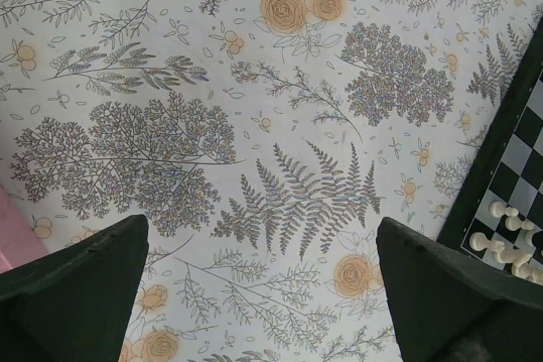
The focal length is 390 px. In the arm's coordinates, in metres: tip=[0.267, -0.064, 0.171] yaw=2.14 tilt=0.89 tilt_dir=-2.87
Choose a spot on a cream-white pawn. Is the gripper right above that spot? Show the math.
Cream-white pawn: at (479, 241)
Where the gripper would land: (188, 191)
Offset right in the picture ≈ 0.278 m
Offset up in the picture ≈ -0.051 m
Picture right, in the arm's axes = (cos(yaw), sin(yaw)) = (cos(2.14), sin(2.14)) = (-0.539, 0.842)
Picture up, in the arm's axes = (-sin(yaw), cos(yaw)) = (-0.842, -0.539)
Move = offset right · picture right + offset up · picture up = 0.278 · (-0.539, 0.842) + (-0.051) · (-0.842, -0.539) = (-0.107, 0.262) m
Target = tip + move = (0.267, -0.064) + (-0.107, 0.262) = (0.160, 0.198) m
Length of the move = √((-0.107)² + 0.262²) = 0.283 m
Lined up (within 0.02 m)? 0.283 ≥ 0.02, so no
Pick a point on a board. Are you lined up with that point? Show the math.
Board: at (528, 165)
Where the gripper would land: (188, 191)
Offset right in the picture ≈ 0.343 m
Offset up in the picture ≈ 0.024 m
Picture right, in the arm's axes = (cos(yaw), sin(yaw)) = (cos(2.14), sin(2.14)) = (-0.539, 0.842)
Picture up, in the arm's axes = (-sin(yaw), cos(yaw)) = (-0.842, -0.539)
Move = offset right · picture right + offset up · picture up = 0.343 · (-0.539, 0.842) + 0.024 · (-0.842, -0.539) = (-0.205, 0.276) m
Target = tip + move = (0.267, -0.064) + (-0.205, 0.276) = (0.062, 0.212) m
Length of the move = √((-0.205)² + 0.276²) = 0.344 m
Lined up (within 0.02 m)? 0.344 ≥ 0.02, so no
